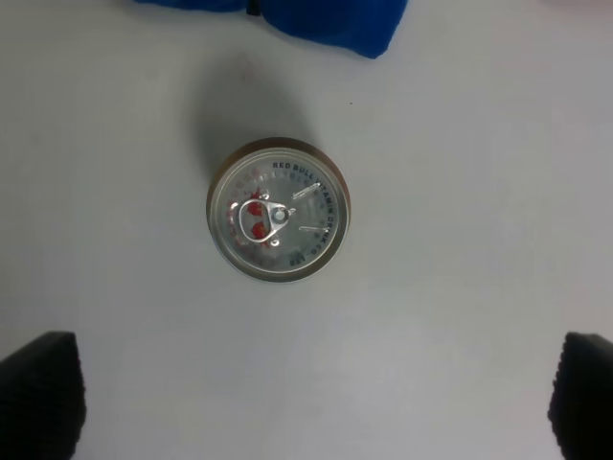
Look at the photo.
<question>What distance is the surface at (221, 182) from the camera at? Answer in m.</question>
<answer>I'd estimate 0.237 meters.</answer>
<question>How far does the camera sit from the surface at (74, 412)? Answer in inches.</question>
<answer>Its depth is about 4.5 inches.</answer>
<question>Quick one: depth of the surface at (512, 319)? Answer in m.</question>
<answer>Roughly 0.347 meters from the viewpoint.</answer>
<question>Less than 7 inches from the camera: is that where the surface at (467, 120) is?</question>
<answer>nope</answer>
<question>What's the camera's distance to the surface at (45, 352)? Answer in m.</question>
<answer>0.103 meters, roughly.</answer>
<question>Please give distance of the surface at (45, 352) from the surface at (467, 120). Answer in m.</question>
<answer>It's about 0.274 meters.</answer>
